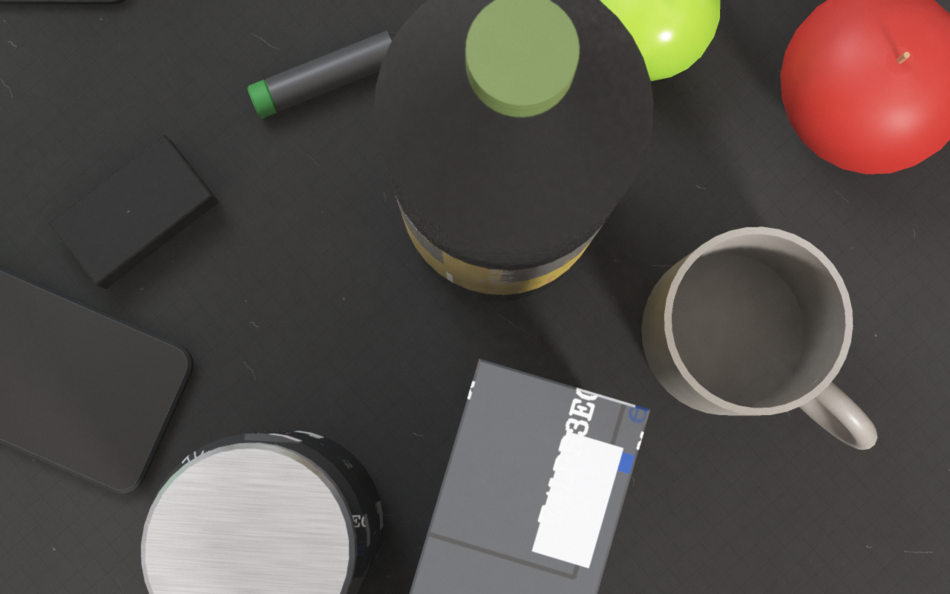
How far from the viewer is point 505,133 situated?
43.4 centimetres

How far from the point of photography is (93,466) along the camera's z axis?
0.698 m

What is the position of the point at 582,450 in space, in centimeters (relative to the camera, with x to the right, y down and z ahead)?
(3.5, 5.0, 49.8)

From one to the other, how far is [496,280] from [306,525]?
12.0 cm

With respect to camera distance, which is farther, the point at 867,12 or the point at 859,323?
the point at 859,323

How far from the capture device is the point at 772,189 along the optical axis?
71.8 cm

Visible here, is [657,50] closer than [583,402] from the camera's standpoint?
No

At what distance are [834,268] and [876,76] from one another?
84 mm

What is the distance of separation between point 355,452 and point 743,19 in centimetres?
27.1

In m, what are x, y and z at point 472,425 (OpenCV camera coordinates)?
(-0.001, 0.042, 0.499)

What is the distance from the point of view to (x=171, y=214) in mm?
694

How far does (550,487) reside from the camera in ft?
1.631

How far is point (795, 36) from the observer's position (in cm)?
67.9

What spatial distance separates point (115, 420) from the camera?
0.700m

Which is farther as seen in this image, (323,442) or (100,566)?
(100,566)

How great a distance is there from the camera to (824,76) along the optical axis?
2.147 ft

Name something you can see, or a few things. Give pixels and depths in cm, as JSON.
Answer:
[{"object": "marker", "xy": [320, 75], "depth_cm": 70.4}]

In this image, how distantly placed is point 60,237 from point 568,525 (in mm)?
310
